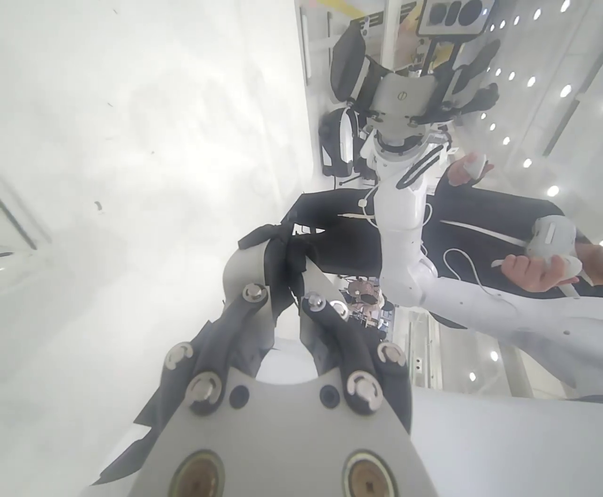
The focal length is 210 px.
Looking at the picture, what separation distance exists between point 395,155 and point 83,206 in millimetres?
371

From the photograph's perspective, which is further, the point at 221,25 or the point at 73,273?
the point at 221,25

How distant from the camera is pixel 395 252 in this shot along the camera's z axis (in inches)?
18.62

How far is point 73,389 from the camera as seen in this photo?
0.634ft

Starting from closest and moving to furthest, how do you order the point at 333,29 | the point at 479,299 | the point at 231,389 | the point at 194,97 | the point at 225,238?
the point at 231,389 < the point at 194,97 < the point at 225,238 < the point at 479,299 < the point at 333,29

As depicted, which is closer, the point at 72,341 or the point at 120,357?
the point at 72,341

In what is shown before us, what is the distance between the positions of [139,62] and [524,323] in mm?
679

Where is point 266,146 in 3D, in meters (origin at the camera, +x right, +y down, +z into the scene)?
(-0.046, -0.196, 0.409)

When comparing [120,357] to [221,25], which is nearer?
[120,357]

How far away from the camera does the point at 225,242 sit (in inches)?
13.48

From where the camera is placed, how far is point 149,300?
244 mm

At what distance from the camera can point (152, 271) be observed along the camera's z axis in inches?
9.59

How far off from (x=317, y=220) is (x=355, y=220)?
0.179 metres

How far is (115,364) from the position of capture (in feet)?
0.726

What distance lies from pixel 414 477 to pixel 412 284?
0.527 meters

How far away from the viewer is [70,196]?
0.175m

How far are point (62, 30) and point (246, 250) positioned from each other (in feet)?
0.742

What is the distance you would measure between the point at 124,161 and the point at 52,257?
0.104 metres

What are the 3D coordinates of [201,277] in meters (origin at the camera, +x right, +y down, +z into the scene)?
(-0.130, 0.045, 0.307)

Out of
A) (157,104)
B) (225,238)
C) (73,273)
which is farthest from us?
(225,238)

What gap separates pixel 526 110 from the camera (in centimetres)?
393.9

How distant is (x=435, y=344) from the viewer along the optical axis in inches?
151.33

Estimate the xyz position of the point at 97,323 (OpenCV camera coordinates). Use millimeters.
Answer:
(-186, 74, 203)
